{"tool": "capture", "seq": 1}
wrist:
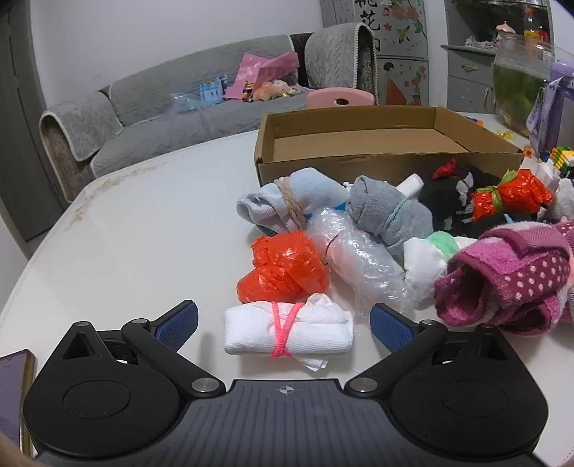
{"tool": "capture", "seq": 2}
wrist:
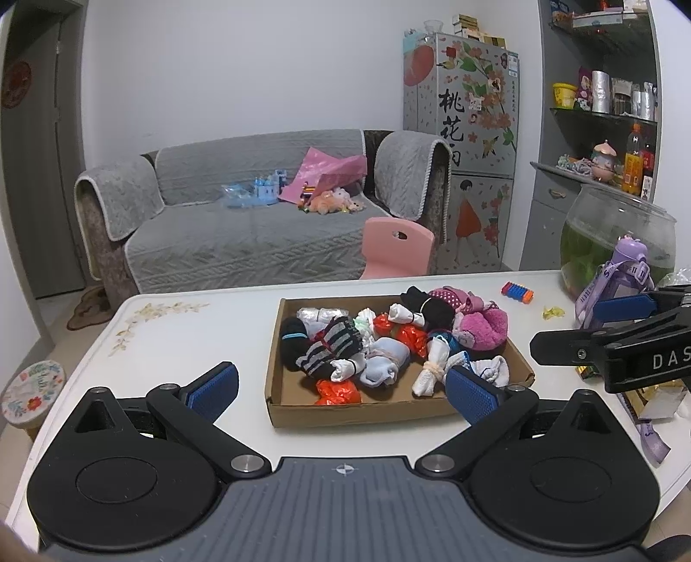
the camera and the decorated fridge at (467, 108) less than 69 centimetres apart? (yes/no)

no

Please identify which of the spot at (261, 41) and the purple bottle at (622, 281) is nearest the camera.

The closer one is the purple bottle at (622, 281).

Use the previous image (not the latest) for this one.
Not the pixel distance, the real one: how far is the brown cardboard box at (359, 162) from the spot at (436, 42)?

approx 152.6 centimetres

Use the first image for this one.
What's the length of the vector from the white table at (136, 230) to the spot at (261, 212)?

I get 17.1 centimetres.

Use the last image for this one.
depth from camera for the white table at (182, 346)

Approximately 47.4 centimetres.

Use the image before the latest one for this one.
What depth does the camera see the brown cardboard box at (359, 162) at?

Roughly 23.5 centimetres from the viewpoint.

